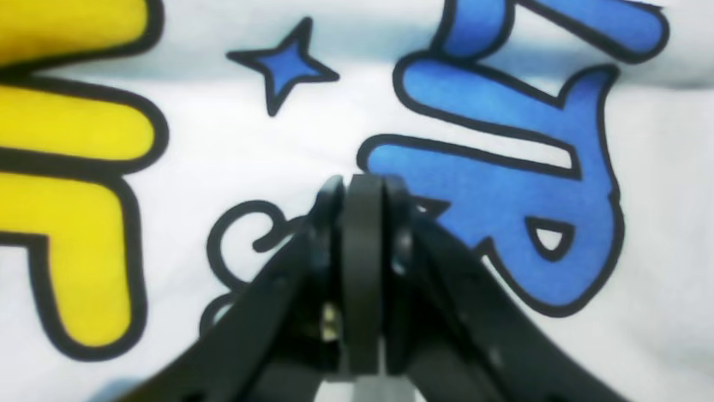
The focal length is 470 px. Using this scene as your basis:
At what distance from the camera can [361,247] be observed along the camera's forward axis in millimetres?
97

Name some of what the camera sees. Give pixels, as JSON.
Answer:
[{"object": "t-shirt", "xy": [711, 183]}]

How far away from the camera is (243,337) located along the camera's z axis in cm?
7.5

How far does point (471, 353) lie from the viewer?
0.069 metres

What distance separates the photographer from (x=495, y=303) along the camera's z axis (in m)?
0.077

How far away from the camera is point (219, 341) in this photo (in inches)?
2.92

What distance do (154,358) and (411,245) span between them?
73 millimetres

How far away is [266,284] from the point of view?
0.285 feet

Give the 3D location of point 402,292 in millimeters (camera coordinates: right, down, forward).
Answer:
(10, 19, 96)

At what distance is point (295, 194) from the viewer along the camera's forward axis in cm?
13.4

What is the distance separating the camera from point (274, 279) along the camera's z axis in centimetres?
8.9

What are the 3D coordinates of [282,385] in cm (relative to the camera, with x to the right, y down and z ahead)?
(-1.2, 3.1, 7.9)
